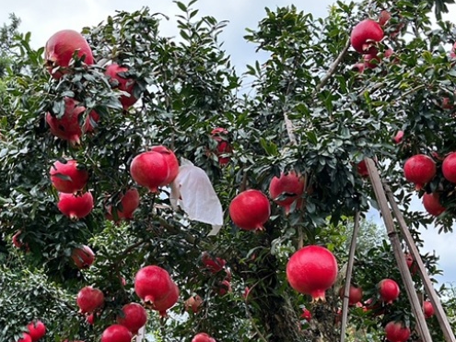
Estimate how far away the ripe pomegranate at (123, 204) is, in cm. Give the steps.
Edge pixels: (106, 217), (138, 192)
Actual size ≈ 17.3 cm
Size in pixels = sqrt((138 - 106)^2 + (217 - 192)^2) = 41 px
Focal length ≈ 550 px
Depth = focal length * actual size / size in pixels = 550 * 17.3 / 41 = 232.1 cm
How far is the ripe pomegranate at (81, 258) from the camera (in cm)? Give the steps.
Edge pixels: (83, 245), (83, 268)
Actual size ≈ 11.2 cm
Size in pixels = 268 - 245 = 23 px
Depth = focal length * actual size / size in pixels = 550 * 11.2 / 23 = 267.8 cm
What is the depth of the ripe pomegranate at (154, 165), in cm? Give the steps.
Edge pixels: (133, 179), (176, 156)
Actual size ≈ 17.5 cm
Size in pixels = sqrt((176 - 133)^2 + (179 - 156)^2) = 49 px
Depth = focal length * actual size / size in pixels = 550 * 17.5 / 49 = 196.4 cm
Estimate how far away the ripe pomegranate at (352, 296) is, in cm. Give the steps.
Edge pixels: (339, 295), (362, 295)
Actual size ≈ 11.6 cm
Size in pixels = 362 - 339 = 23 px
Depth = focal length * actual size / size in pixels = 550 * 11.6 / 23 = 277.4 cm
